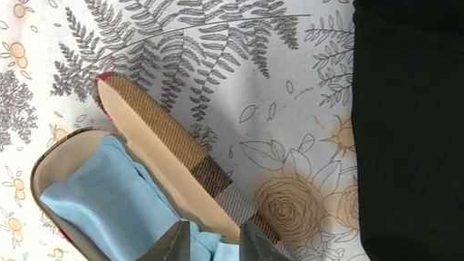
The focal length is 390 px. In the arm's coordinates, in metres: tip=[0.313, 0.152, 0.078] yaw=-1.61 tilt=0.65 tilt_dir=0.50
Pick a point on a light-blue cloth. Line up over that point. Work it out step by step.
Light-blue cloth: at (109, 199)
Going straight down, the gripper lands at: (233, 204)
Offset right in the picture ~ -0.079 m
Offset up in the picture ~ -0.016 m
Picture right, in the arm's axes = (cos(yaw), sin(yaw)) = (cos(-1.61), sin(-1.61)) = (-0.039, -0.999)
Picture up, in the arm's axes = (-sin(yaw), cos(yaw)) = (0.999, -0.039)
Move = offset right * picture right + offset up * picture up = -0.079 * (-0.039, -0.999) + (-0.016) * (0.999, -0.039) = (-0.013, 0.080) m
Goal = tip + move = (0.313, 0.152) + (-0.013, 0.080) = (0.300, 0.232) m
Distance to move = sqrt((-0.013)**2 + 0.080**2) = 0.081 m
Lined up to begin with (within 0.02 m)? 0.081 >= 0.02, so no
